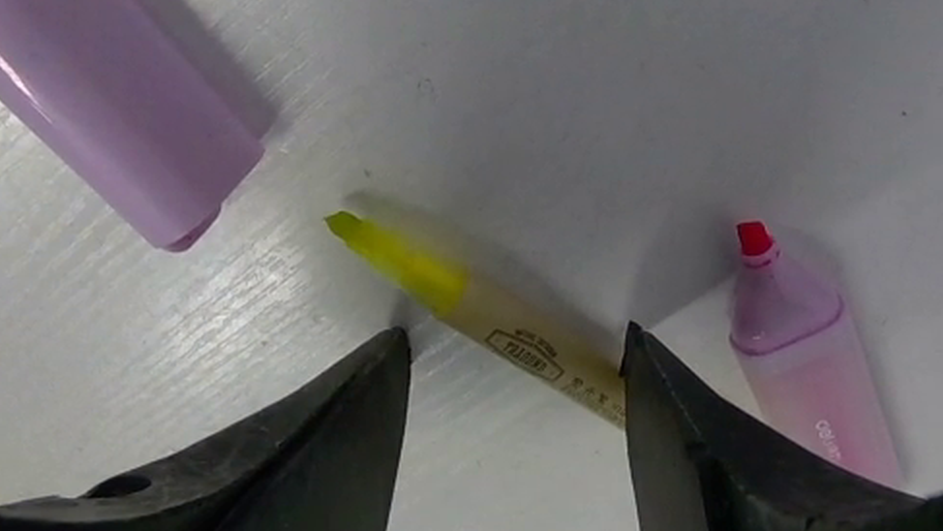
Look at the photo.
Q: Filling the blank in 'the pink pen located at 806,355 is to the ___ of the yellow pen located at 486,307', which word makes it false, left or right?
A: left
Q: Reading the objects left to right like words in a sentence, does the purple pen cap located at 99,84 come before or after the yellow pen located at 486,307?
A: before
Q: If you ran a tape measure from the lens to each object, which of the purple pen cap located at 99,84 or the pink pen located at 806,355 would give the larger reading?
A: the pink pen
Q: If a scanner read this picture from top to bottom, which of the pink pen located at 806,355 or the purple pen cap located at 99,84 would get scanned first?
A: the purple pen cap
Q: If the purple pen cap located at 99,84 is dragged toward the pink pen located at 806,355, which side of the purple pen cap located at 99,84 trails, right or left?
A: left
